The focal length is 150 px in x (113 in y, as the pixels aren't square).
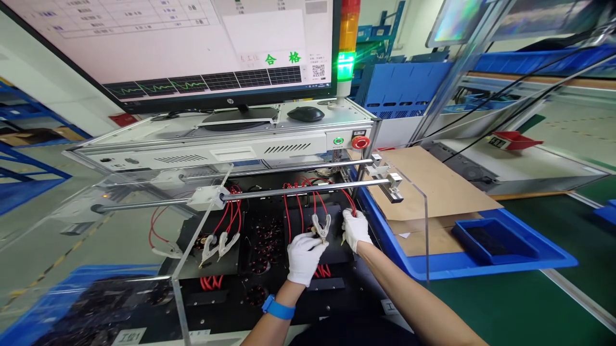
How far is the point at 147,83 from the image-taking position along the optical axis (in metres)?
0.32

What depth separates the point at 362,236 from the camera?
0.34 metres

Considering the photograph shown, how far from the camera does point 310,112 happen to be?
345 millimetres

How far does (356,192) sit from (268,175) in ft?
1.53

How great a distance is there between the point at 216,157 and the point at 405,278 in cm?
50.7

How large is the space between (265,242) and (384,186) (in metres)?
0.42

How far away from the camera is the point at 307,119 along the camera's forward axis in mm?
357

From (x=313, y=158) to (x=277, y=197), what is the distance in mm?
435

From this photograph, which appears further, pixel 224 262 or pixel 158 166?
pixel 224 262

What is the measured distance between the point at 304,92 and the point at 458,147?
2.789 ft

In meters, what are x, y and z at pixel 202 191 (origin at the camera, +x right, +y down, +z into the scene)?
(-0.215, 0.040, 0.300)

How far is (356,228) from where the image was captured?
357 millimetres

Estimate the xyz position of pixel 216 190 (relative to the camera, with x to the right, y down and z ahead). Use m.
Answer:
(-0.190, 0.037, 0.303)

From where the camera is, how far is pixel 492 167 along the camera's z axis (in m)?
0.60

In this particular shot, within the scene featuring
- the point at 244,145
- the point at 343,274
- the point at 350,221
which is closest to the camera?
the point at 244,145

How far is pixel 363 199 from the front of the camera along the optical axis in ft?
1.90

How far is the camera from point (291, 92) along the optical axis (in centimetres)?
35.7

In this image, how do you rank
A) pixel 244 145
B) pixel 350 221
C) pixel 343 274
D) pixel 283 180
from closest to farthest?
pixel 244 145 < pixel 350 221 < pixel 343 274 < pixel 283 180

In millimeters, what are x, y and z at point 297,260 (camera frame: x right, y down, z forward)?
(-28, 236, 318)

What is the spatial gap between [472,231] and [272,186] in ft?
2.53

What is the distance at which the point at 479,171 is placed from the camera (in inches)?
24.59

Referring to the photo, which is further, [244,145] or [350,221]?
[350,221]

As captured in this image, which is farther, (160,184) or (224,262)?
(224,262)
